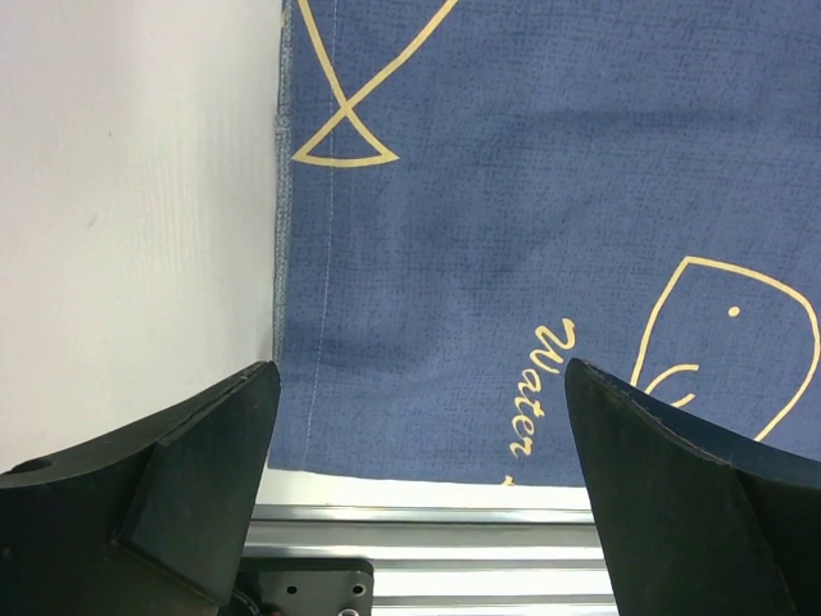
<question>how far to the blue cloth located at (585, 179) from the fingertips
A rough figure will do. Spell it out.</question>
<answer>sixteen centimetres</answer>
